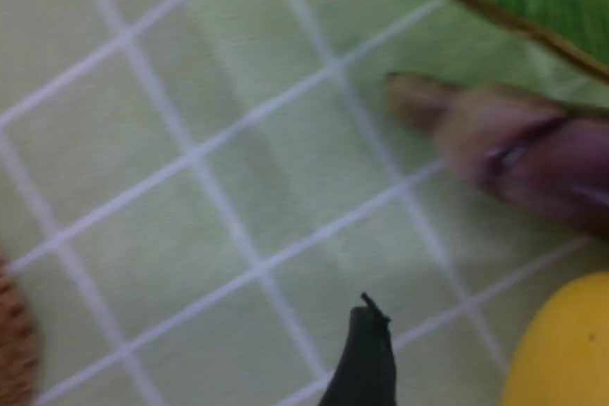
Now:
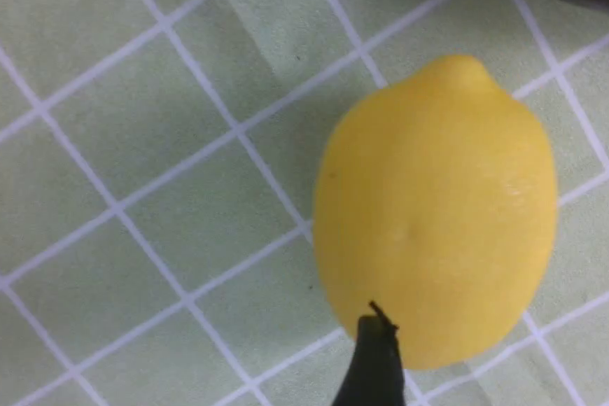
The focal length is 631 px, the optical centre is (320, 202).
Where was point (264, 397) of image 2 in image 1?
out of view
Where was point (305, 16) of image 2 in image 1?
[384, 239]
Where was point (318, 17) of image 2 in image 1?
[398, 240]
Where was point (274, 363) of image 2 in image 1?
out of view
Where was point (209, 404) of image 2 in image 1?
out of view
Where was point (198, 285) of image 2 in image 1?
out of view
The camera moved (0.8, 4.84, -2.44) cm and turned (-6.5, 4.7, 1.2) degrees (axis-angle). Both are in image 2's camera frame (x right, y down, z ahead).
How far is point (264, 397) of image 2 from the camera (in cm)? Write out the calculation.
Same point in image 1: out of view, so can't triangulate
Estimated depth ~ 22.4 cm
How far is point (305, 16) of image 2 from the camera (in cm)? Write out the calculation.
Same point in image 1: (384, 239)
Lens distortion: small
Corrected for the turn = (384, 239) rotated by (6.5, -4.7, -1.2) degrees = (332, 166)
Disparity in y = 166 - 16 = 150 px
Pixels from centre = 166 - 202 = -36 px
Depth = (focal length * move down - pixels from centre * move ahead) / disparity = (631 * 4.84 - (-36) * (-2.44)) / 150 = (3054.04 - 87.84) / 150 = 2966.2 / 150 = 19.8 cm
